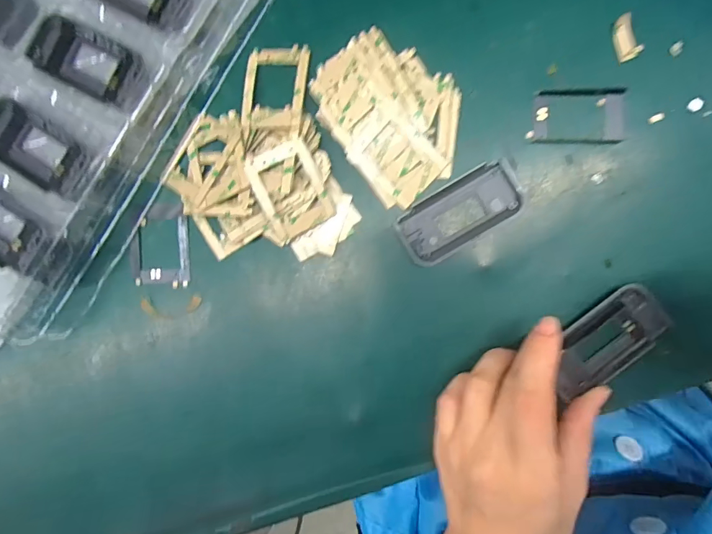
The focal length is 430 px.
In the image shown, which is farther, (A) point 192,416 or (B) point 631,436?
(B) point 631,436

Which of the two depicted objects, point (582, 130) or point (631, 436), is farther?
point (631, 436)

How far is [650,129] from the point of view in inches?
10.39

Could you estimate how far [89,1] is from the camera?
0.26m

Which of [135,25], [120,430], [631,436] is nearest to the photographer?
[135,25]

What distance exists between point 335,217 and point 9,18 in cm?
24.0

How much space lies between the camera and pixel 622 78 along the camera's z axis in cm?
26.2

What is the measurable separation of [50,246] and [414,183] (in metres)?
0.23

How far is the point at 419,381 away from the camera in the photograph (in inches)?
11.15

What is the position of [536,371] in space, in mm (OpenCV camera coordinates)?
(87, 51, 210)

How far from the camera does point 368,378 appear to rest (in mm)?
280

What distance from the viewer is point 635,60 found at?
262mm

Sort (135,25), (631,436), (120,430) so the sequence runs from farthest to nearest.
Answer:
1. (631,436)
2. (120,430)
3. (135,25)

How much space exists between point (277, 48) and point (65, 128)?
0.14 m

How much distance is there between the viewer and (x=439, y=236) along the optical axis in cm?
27.1

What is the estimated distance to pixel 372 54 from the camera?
0.27m

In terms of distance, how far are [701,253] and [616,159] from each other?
0.08m

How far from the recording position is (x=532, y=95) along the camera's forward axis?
10.42 inches

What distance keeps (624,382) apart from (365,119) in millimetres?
220

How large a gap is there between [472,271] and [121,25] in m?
0.26

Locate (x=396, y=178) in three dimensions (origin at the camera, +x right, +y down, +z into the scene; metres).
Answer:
(0.025, -0.055, 0.271)

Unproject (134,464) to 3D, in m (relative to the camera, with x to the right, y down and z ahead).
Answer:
(-0.152, 0.136, 0.297)

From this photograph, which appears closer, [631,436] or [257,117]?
[257,117]
